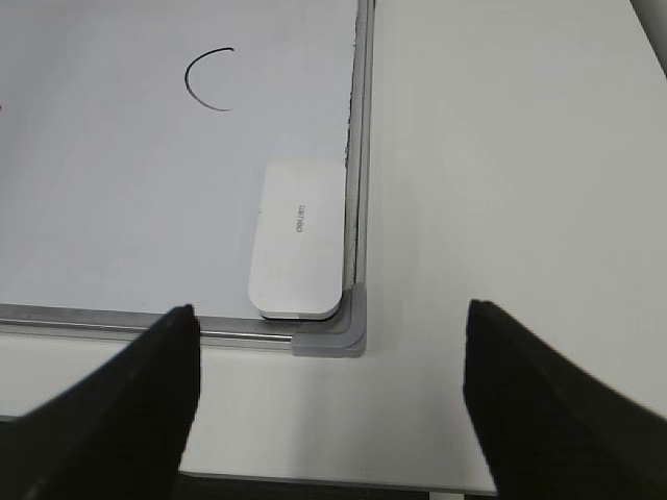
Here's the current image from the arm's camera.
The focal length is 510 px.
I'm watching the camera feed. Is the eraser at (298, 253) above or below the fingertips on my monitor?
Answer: The eraser at (298, 253) appears above the fingertips in the image.
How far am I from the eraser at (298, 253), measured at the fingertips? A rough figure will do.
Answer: Estimated at 9 in.
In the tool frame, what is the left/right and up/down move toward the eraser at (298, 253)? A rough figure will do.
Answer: Go 1 in left and 3 in down.
